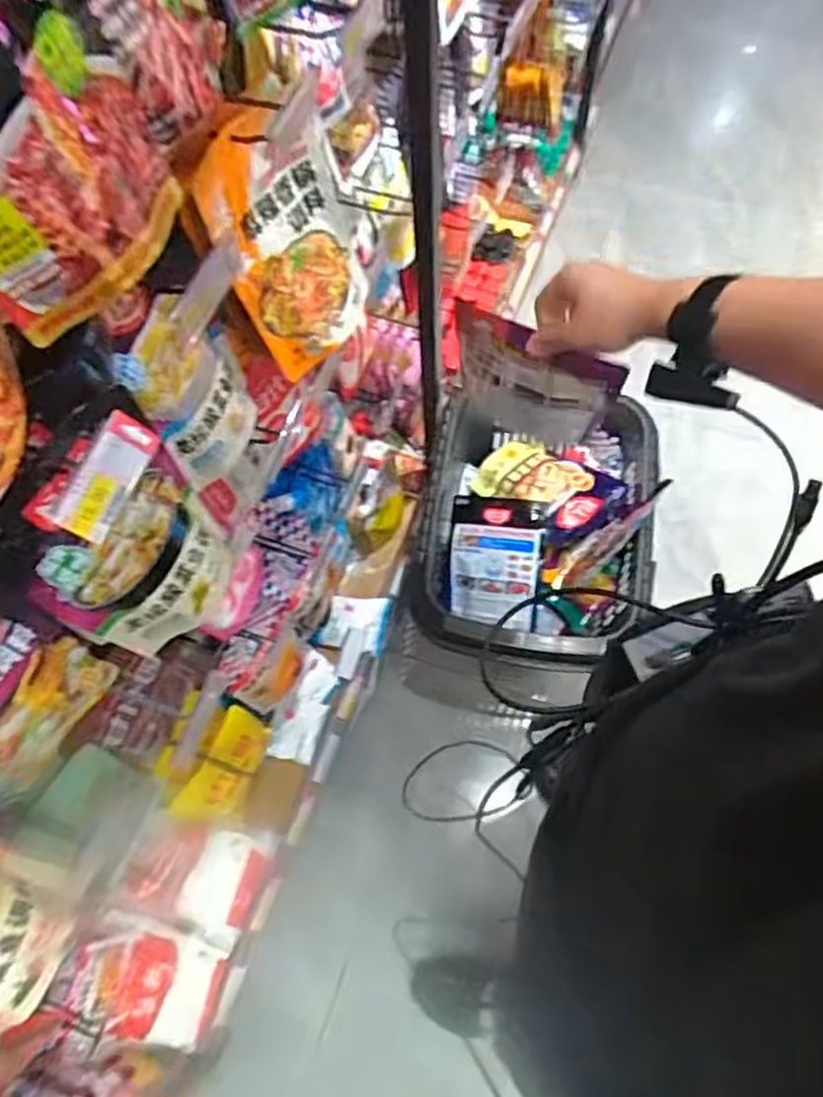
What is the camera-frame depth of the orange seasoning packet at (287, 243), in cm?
77.2
